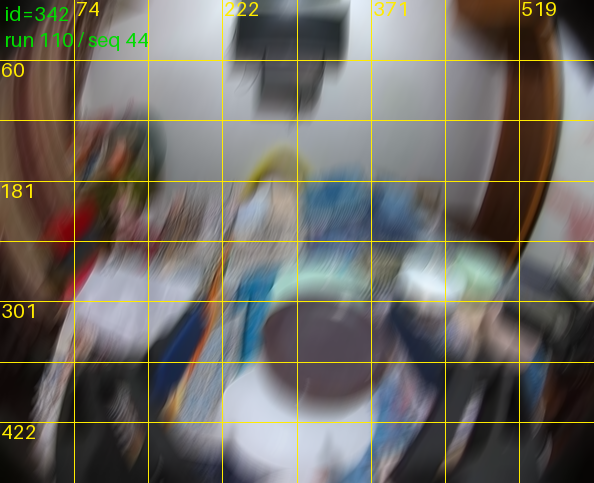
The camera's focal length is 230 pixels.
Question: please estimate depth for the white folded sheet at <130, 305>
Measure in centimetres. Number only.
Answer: 50.0

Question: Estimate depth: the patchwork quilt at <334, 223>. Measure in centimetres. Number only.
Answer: 80.5

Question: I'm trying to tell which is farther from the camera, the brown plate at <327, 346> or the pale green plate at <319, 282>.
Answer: pale green plate

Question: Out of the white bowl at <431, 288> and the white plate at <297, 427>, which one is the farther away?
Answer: white bowl

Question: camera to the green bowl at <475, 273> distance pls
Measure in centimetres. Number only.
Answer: 44.7

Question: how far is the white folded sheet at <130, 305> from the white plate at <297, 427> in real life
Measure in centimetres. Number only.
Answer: 55.6

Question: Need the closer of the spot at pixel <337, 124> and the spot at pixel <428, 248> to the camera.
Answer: spot at pixel <428, 248>

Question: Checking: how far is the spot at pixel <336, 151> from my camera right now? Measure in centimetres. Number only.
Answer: 156.9

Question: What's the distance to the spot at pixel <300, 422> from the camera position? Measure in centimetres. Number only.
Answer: 22.2

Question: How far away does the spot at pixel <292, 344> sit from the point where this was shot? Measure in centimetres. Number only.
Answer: 30.1

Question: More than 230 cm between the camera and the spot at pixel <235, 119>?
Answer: No

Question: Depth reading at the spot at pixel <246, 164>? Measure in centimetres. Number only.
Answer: 155.2

